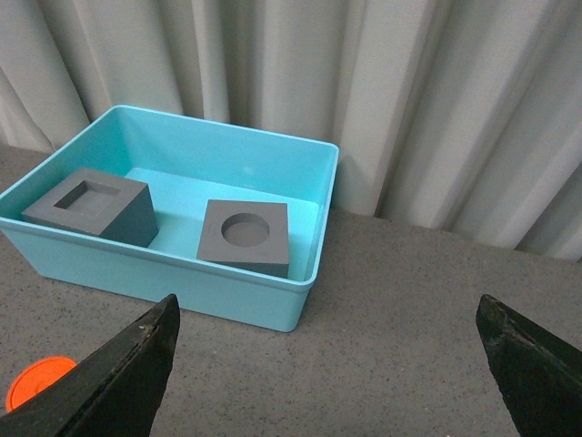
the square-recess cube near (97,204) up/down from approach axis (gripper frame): 11.3 centimetres down
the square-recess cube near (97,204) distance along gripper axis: 27.9 centimetres
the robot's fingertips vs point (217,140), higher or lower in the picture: lower
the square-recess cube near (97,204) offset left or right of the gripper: 22.4 centimetres to the left
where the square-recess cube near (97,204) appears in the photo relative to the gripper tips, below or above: above
